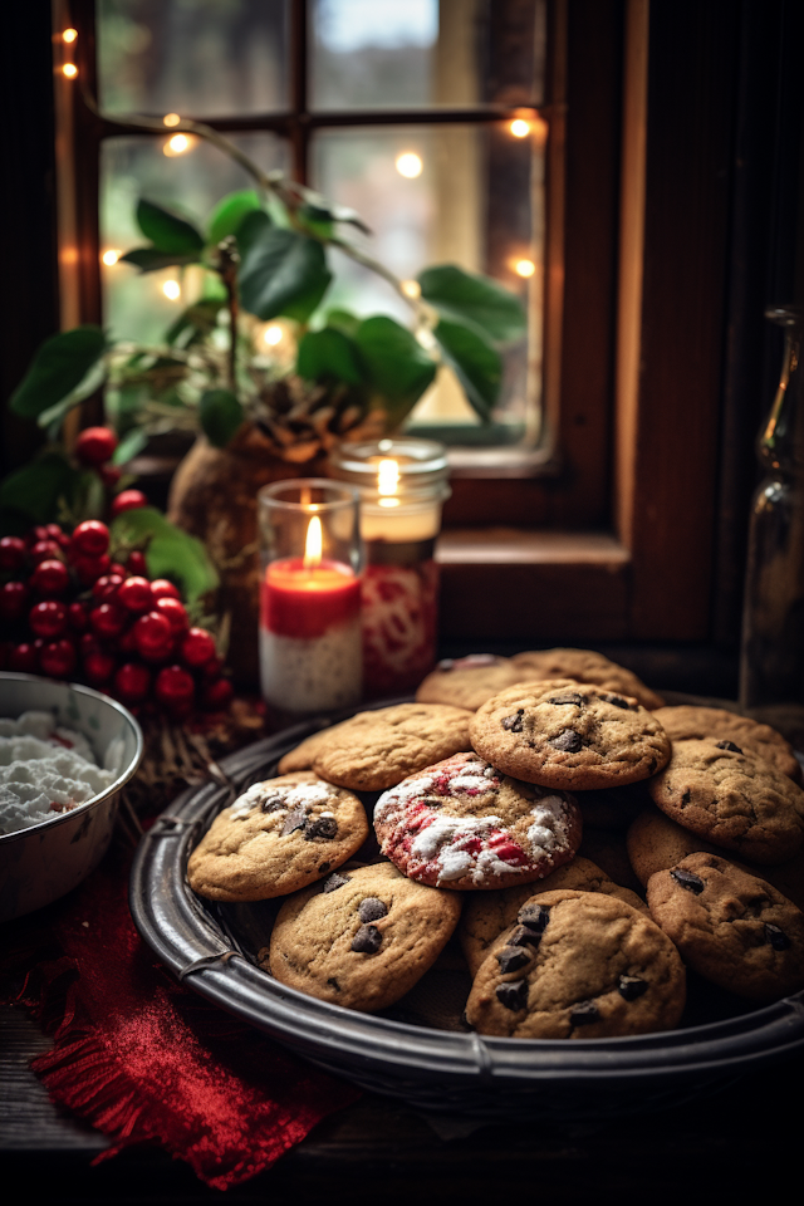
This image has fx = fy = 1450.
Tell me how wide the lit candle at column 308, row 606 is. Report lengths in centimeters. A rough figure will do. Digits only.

4

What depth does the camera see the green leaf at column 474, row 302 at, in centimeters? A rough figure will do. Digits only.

72

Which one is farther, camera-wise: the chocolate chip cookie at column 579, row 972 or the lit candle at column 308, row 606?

lit candle

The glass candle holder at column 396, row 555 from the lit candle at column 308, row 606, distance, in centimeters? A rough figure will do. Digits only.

6

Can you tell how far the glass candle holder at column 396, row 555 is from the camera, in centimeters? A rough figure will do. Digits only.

67

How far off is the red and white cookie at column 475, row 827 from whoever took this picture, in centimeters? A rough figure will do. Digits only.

52

